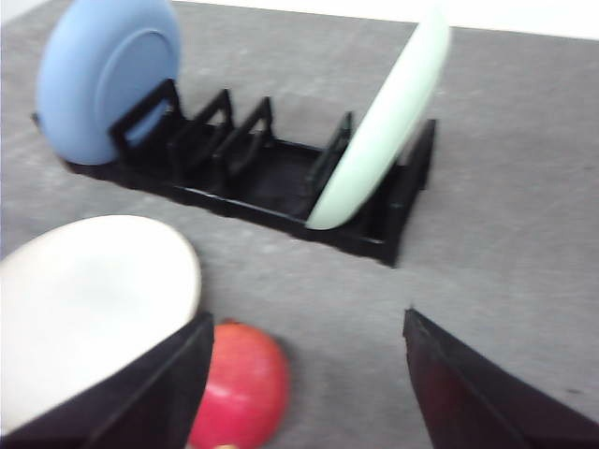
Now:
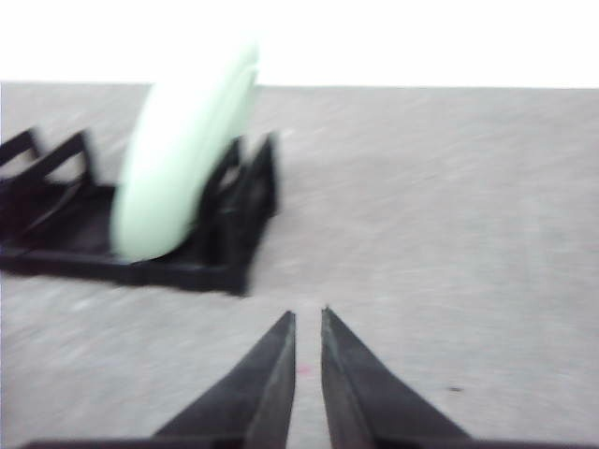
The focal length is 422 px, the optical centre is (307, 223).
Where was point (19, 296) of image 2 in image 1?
[222, 232]
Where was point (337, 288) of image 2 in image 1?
[477, 275]
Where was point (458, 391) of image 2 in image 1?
[576, 394]
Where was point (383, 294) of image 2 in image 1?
[520, 289]
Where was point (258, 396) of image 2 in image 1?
on the gripper
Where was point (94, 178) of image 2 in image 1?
[272, 134]
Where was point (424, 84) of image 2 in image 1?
out of view
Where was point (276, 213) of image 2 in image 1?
[426, 188]
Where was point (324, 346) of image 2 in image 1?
on the gripper
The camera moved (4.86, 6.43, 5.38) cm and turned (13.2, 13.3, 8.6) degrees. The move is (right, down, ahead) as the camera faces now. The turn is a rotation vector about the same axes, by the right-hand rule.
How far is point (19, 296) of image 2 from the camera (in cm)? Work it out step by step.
Match in image 1: (222, 232)
Lens distortion: small
Corrected for the turn = (222, 232) rotated by (-13.2, -13.3, -8.6) degrees = (118, 359)
Shift in x = 118 - 19 = 99 px
Pixels from centre = 118 - 307 = -189 px
Depth = (focal length * move right - pixels from centre * move ahead) / shift = (422 * 4.86 - (-189) * 5.38) / 99 = (2050.92 - (-1016.82)) / 99 = 3067.74 / 99 = 31.0 cm
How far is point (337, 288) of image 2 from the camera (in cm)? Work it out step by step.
Match in image 1: (477, 275)
Lens distortion: small
Corrected for the turn = (477, 275) rotated by (-13.2, -13.3, -8.6) degrees = (389, 352)
Shift in y = 352 - 288 = 64 px
Pixels from centre = 352 - 223 = 129 px
Depth = (focal length * move down - pixels from centre * move ahead) / shift = (422 * 6.43 - 129 * 5.38) / 64 = (2713.46 - 694.02) / 64 = 2019.44 / 64 = 31.6 cm
